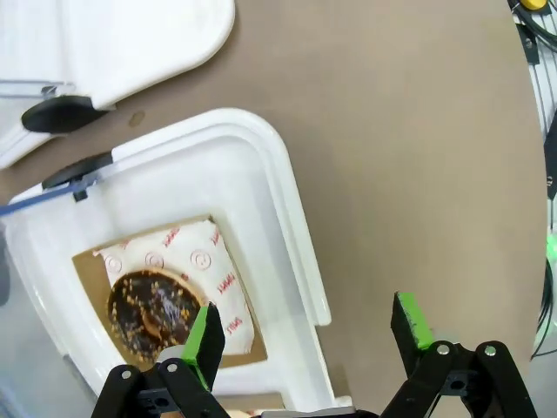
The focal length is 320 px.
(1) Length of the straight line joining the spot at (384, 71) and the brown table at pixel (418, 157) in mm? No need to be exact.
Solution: 73
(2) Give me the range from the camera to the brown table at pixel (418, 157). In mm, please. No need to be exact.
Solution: 234
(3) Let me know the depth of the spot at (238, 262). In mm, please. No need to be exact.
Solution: 254
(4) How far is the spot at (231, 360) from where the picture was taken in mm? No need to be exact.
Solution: 260
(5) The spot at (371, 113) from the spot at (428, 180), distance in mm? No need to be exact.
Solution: 73
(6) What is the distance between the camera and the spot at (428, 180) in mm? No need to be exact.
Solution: 238
